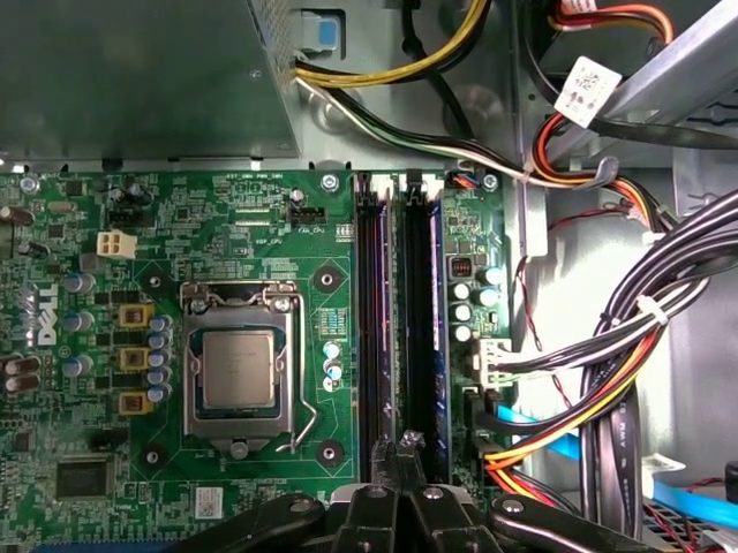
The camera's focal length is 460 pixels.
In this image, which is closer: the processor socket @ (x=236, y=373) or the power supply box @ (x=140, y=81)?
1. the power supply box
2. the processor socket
1
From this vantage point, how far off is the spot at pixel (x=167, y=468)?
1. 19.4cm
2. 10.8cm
1
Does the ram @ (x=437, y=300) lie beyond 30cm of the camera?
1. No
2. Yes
1
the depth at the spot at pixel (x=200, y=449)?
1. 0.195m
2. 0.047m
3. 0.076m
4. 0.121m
1
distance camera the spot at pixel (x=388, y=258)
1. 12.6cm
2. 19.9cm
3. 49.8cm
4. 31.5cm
2
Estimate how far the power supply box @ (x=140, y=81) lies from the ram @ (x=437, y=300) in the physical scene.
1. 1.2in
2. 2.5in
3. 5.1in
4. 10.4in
3
